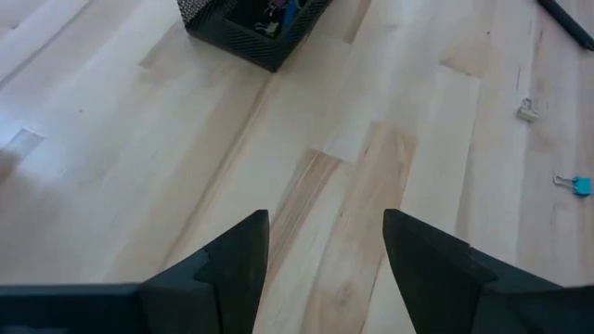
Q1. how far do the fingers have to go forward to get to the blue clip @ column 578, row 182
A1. That'd be 13.1 centimeters.

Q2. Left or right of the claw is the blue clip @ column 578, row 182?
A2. Easy: right.

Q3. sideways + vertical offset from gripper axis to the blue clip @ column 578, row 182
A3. You'd move 21.9 centimeters to the right and 3.8 centimeters down.

